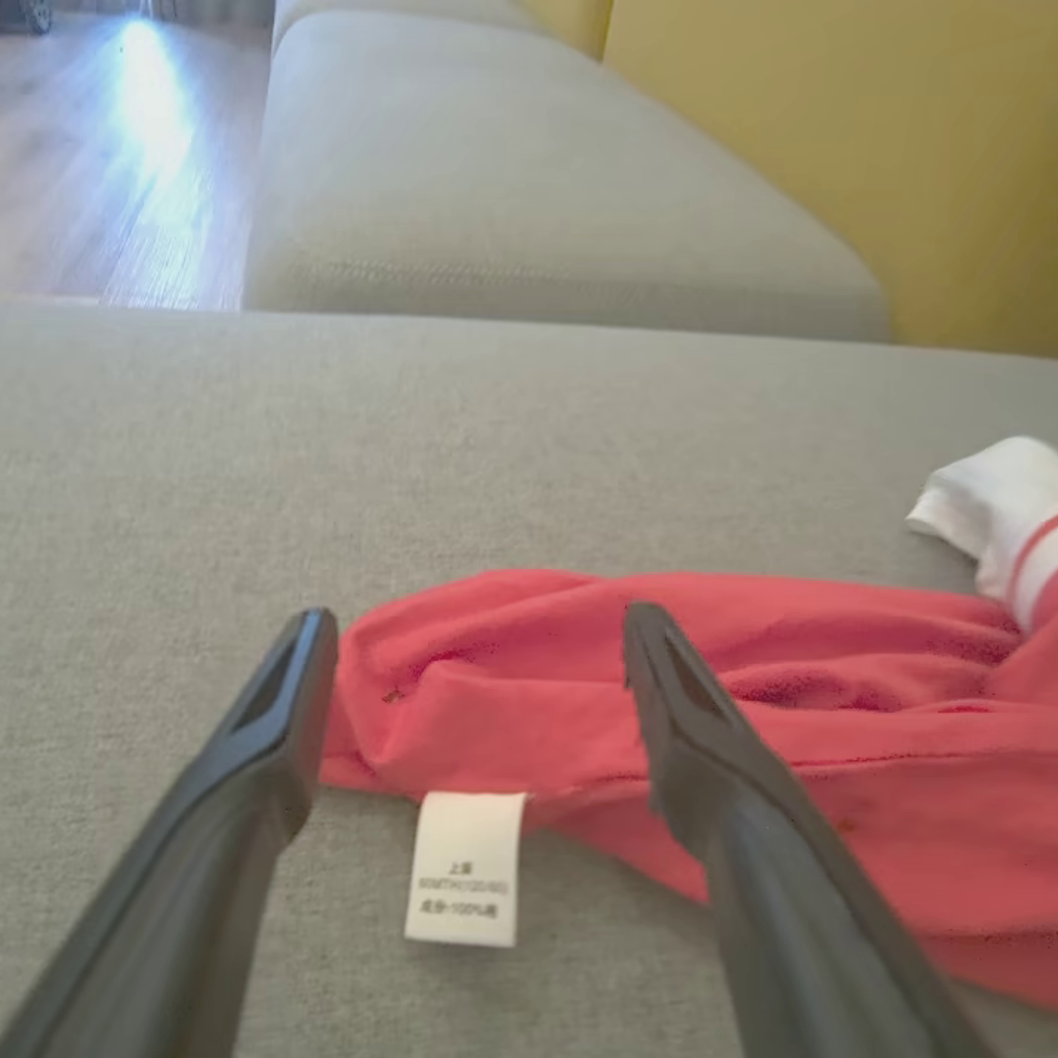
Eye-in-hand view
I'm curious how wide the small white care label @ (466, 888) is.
Roughly 2.3 cm.
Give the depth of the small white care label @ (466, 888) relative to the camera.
Looks like 15.4 cm.
